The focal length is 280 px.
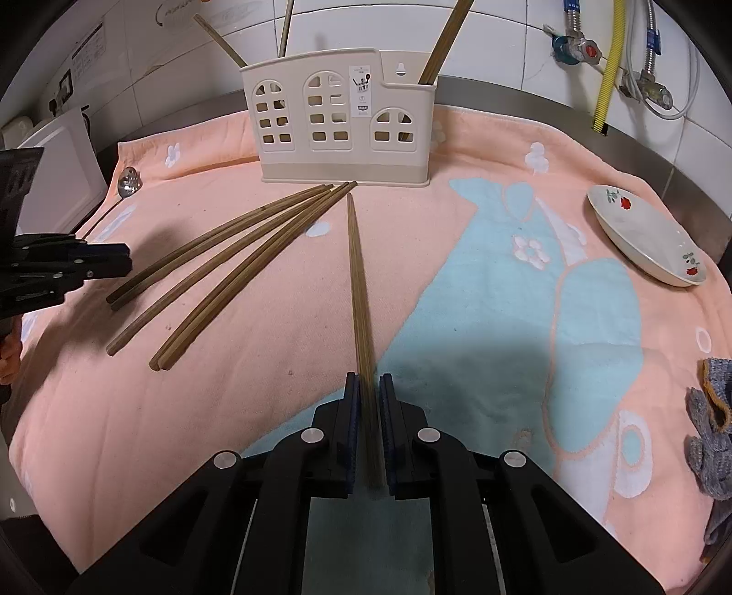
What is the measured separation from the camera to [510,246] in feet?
0.648

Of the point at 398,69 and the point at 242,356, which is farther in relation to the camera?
the point at 398,69

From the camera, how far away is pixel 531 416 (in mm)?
113

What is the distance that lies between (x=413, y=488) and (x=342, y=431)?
0.028 m

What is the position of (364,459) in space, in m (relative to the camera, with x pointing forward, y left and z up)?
(0.106, 0.000, -0.062)

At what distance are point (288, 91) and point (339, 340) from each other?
236 mm

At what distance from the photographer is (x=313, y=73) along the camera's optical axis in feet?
0.592

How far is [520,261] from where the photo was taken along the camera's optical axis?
0.611 ft

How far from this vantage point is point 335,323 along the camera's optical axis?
154 mm

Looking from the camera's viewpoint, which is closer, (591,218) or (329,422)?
(329,422)

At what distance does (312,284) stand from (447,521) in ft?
0.499

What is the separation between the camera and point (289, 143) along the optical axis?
24.6 cm

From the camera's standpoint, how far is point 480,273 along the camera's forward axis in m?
0.178

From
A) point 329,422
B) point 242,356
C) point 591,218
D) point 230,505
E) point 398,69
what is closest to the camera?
point 230,505

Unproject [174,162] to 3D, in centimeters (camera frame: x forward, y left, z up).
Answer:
(34.7, 32.5, 25.3)

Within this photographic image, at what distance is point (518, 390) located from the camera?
0.402 ft

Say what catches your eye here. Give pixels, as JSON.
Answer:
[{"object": "white board", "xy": [69, 170]}, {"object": "yellow hose", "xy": [607, 69]}, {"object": "wall", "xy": [503, 41]}]

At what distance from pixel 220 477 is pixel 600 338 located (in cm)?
20.9
